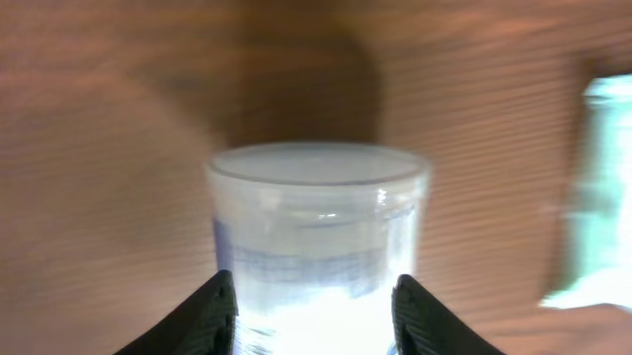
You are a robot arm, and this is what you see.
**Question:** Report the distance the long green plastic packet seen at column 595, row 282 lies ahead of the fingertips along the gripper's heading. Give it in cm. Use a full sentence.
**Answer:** Counting only the direction the gripper points, the long green plastic packet seen at column 595, row 282 is ahead of the jaw tips by 7.3 centimetres.

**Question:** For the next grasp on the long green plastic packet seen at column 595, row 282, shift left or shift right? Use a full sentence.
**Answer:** For alignment with the long green plastic packet seen at column 595, row 282, the direction of travel is right.

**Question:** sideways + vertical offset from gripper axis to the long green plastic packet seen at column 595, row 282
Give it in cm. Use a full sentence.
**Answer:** The in-plane displacement from the gripper axis to the long green plastic packet seen at column 595, row 282 amounts to 16.7 centimetres right and 6.8 centimetres down.

